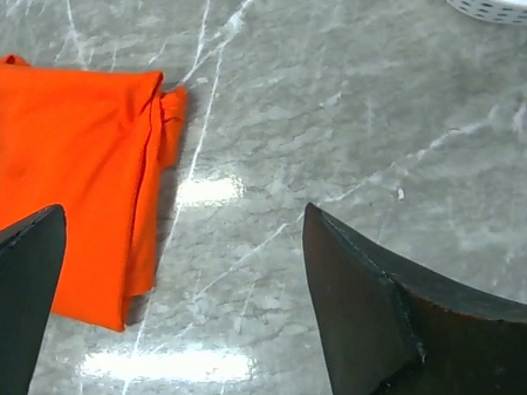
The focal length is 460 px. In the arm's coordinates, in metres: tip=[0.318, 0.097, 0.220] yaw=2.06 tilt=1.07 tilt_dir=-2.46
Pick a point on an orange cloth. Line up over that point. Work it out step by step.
Orange cloth: at (39, 137)
Going straight down, the gripper lands at: (283, 230)
Offset right in the image ≈ -0.196 m
Offset up in the image ≈ 0.076 m
Image right, in the arm's axes = (cos(yaw), sin(yaw)) = (cos(2.06), sin(2.06)) = (-0.470, 0.883)
Image up, in the arm's axes = (-sin(yaw), cos(yaw)) = (-0.883, -0.470)
Move = offset right * image right + offset up * image up = -0.196 * (-0.470, 0.883) + 0.076 * (-0.883, -0.470) = (0.025, -0.209) m
Target = tip + move = (0.318, 0.097) + (0.025, -0.209) = (0.343, -0.112) m
Length of the move = sqrt(0.025^2 + (-0.209)^2) = 0.210 m
Lined up to begin with (within 0.02 m)? 0.210 >= 0.02, so no
